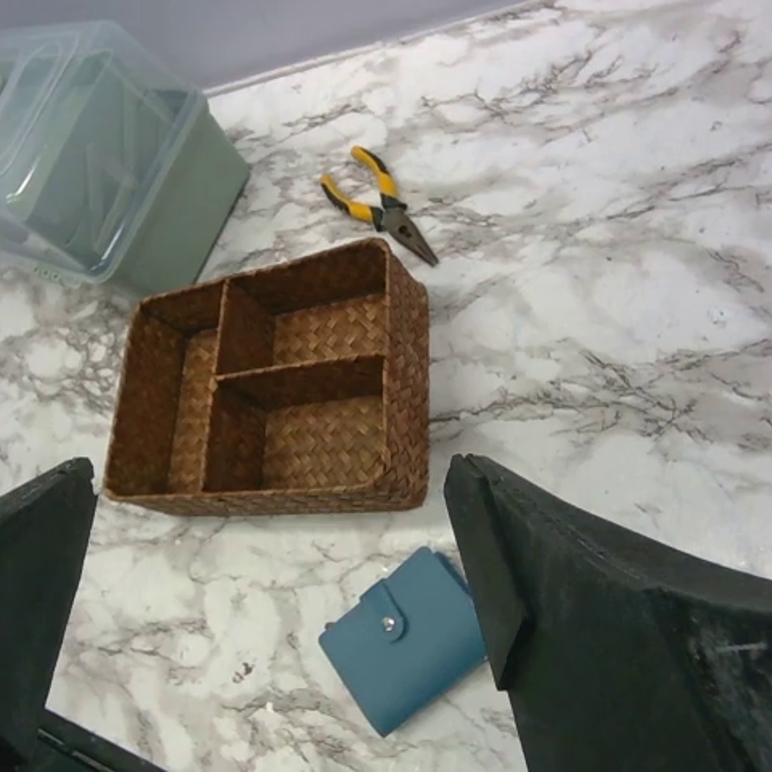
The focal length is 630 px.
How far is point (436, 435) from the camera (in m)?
0.476
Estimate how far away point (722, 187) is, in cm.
42.8
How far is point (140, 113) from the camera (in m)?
0.556
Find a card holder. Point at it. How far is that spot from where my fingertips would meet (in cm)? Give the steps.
Where the fingertips would meet: at (274, 473), depth ≈ 14.9 cm
Card holder: at (407, 639), depth ≈ 41.3 cm
Ahead = object depth − fingertip depth = 41.3 − 14.9 = 26.4 cm
Right of the fingertips ≈ 7.7 cm
Down from the fingertips ≈ 14.4 cm
Distance = √(ahead² + right² + down²) = √(26.4² + 7.7² + 14.4²) = 31.0 cm
